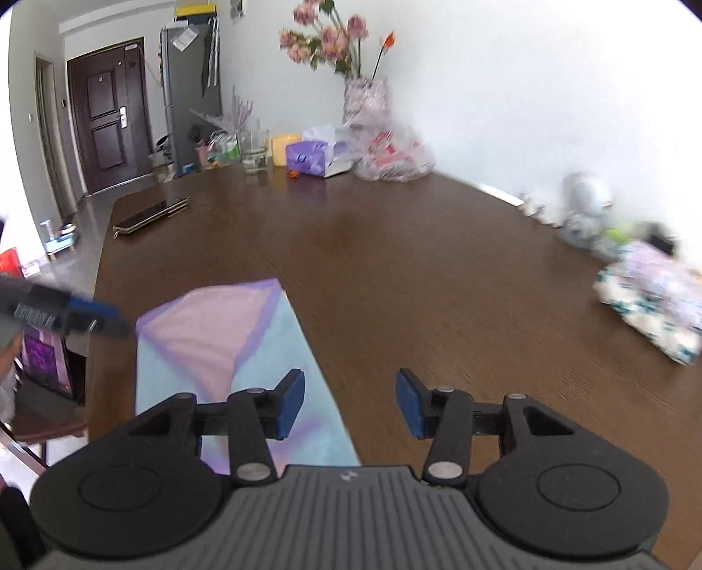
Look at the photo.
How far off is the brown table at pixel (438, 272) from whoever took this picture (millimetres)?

405 mm

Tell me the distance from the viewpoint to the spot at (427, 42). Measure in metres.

0.651 m

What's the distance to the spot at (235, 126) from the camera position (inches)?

86.8 in

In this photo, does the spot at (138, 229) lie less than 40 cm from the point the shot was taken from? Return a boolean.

False

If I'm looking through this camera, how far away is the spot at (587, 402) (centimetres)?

23.4 cm

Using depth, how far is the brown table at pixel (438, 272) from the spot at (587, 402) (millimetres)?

240 mm

